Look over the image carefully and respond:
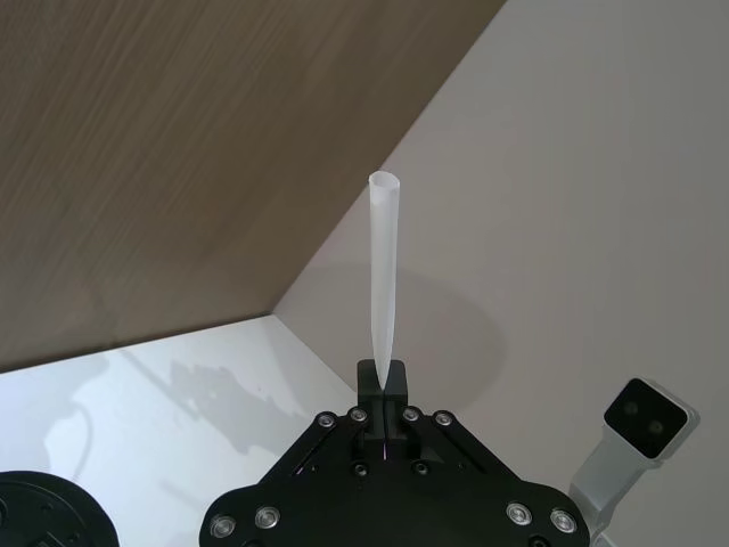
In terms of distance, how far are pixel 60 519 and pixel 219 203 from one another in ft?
0.976

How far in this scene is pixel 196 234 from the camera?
44.2 centimetres

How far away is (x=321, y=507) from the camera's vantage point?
126mm

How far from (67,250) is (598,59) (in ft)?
1.974

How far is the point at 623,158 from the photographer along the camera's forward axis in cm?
54.3

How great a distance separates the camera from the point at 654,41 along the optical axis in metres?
0.518

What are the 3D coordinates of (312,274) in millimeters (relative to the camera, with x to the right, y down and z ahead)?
(-81, -2, 721)

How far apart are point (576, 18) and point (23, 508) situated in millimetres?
684

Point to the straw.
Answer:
(384, 275)

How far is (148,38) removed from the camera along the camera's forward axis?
26.2cm

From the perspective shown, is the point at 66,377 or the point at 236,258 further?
the point at 236,258

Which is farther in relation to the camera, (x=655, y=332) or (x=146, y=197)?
(x=655, y=332)

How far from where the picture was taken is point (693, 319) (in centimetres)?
53.5

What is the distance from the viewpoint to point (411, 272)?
26.00 inches

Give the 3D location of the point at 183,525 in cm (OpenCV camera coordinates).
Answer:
(-14.4, 20.0, 35.6)

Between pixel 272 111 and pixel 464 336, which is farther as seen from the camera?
pixel 464 336

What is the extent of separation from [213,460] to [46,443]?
0.145 m

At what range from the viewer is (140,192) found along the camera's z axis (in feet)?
1.131
